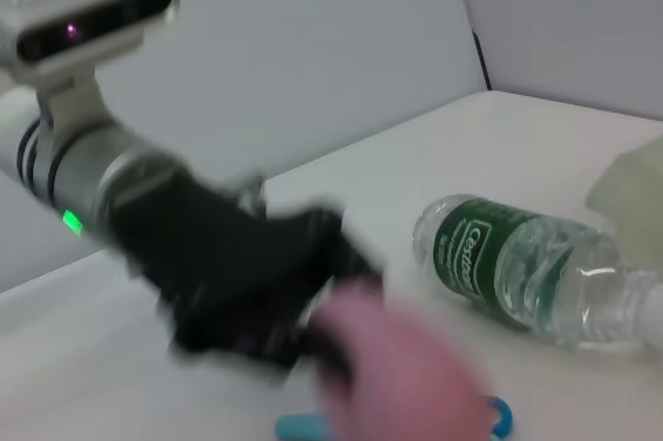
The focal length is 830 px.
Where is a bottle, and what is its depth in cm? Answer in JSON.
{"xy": [550, 276], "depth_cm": 41.1}
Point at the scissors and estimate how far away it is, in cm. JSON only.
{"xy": [307, 427], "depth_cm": 43.6}
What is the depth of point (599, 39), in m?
0.707
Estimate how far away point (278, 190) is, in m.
0.823
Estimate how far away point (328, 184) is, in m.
0.791
